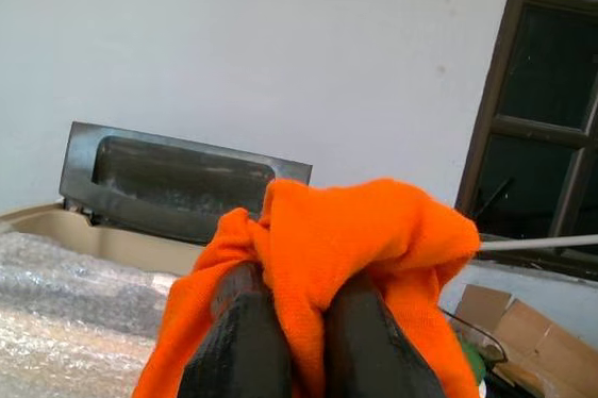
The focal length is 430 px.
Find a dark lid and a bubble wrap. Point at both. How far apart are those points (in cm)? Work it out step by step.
Dark lid: at (147, 183), depth ~ 75.6 cm
Bubble wrap: at (36, 332), depth ~ 35.9 cm
Gap in the image plane ~ 18.2 cm
Depth gap = 75.6 - 35.9 = 39.7 cm
Distance = sqrt(gap in the image plane**2 + depth gap**2) = sqrt(18.2**2 + 39.7**2) = 43.7 cm
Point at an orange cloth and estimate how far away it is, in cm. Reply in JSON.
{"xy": [313, 238], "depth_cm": 7.4}
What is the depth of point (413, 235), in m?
0.084
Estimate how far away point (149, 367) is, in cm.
10.2
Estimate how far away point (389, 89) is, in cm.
86.9
